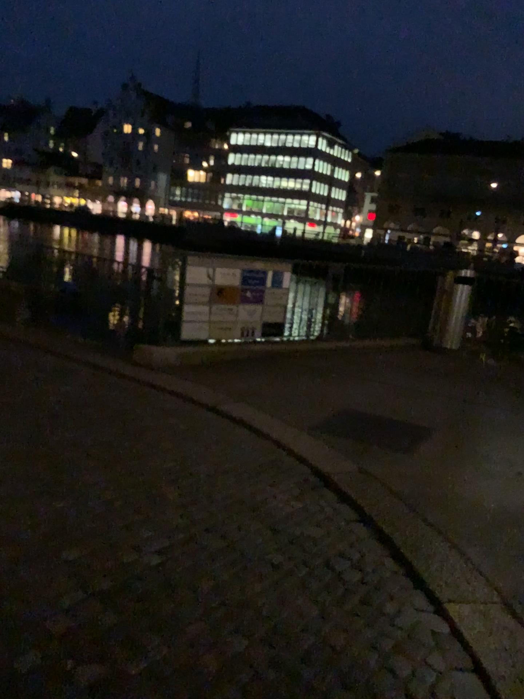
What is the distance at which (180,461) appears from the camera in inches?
145

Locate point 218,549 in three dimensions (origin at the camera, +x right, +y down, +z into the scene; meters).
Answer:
(-0.19, 0.94, 2.67)

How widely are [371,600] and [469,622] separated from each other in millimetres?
386

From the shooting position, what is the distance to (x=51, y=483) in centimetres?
310

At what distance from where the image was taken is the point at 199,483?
3393 mm

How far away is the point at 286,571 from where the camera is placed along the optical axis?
2555 millimetres

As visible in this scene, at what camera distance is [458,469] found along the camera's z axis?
3943mm

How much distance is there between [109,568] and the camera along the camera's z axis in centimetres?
239

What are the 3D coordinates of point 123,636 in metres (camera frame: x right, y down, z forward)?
(-0.47, 1.01, 2.01)

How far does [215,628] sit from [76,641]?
0.48 m

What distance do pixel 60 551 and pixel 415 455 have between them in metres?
2.58

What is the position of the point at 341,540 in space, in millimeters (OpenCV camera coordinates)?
(398, 987, 2908)

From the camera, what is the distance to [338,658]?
2.02 meters

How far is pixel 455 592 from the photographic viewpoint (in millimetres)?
2520

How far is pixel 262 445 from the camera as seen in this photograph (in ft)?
13.9
